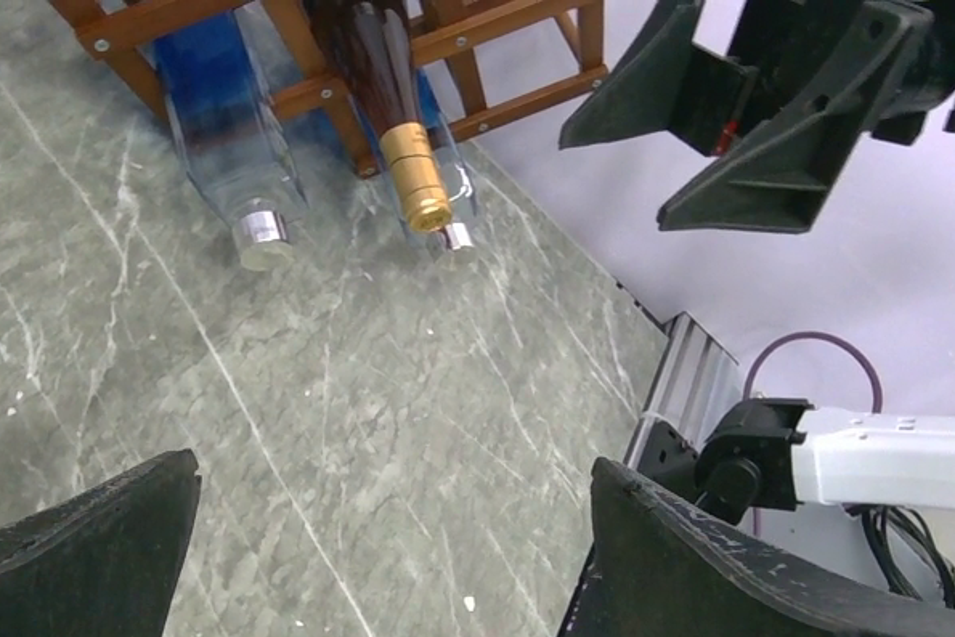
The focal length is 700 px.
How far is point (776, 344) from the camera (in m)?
0.779
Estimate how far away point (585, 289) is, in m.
0.722
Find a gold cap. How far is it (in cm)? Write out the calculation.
Location: (405, 145)
Edges: (397, 125), (434, 229)
Size in pixels = √((434 − 397)² + (229 − 125)²) = 110 px
Actual size ≈ 6.9 cm
Depth = focal length × actual size ÷ size in pixels = 700 × 6.9 ÷ 110 = 43.9 cm
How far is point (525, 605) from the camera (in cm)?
49.9
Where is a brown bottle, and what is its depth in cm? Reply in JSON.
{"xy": [381, 73], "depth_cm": 43.1}
